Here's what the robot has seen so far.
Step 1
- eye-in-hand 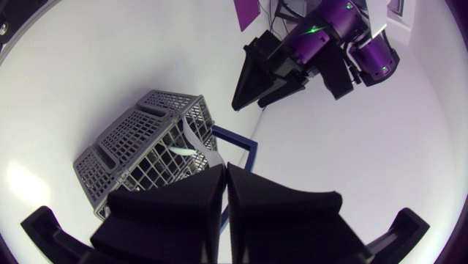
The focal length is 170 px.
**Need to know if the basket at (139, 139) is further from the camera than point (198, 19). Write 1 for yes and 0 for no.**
0

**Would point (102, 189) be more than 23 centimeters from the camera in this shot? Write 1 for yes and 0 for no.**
0

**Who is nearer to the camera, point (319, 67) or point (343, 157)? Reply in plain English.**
Looks like point (319, 67).

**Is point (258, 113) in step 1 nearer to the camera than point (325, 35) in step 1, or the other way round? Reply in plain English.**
Pretty sure it's point (325, 35) in step 1.

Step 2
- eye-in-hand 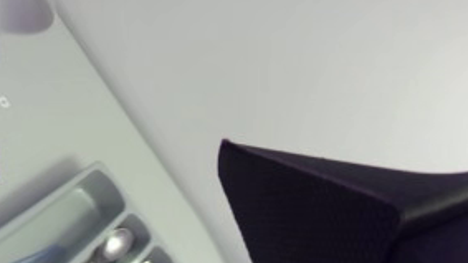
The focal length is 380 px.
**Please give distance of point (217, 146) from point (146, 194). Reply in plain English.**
Around 16.5 centimeters.

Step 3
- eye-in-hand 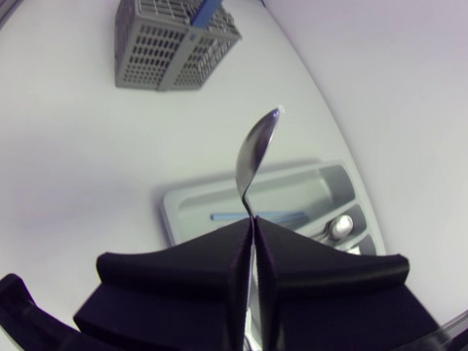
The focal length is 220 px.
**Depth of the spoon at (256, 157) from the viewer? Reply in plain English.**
11.0 centimeters, roughly.

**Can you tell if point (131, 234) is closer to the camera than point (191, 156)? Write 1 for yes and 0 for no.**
1

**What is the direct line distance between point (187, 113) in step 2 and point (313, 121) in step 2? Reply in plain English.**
The distance is about 24.2 centimeters.

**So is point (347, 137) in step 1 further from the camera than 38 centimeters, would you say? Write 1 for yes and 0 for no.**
1

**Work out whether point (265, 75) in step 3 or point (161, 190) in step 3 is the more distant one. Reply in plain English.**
That would be point (265, 75) in step 3.

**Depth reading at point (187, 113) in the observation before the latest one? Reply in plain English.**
Close to 72.8 centimeters.

